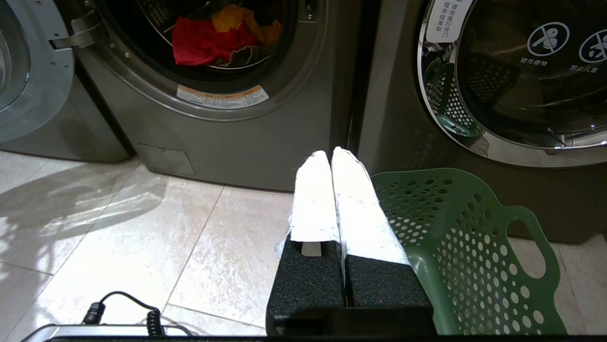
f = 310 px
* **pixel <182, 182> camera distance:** 1020 mm
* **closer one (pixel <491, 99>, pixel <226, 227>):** Pixel <491, 99>
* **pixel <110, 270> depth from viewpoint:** 827 mm
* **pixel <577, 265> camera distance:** 765 mm
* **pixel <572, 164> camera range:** 589 mm
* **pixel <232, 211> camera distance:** 941 mm
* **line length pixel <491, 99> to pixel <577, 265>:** 561 mm
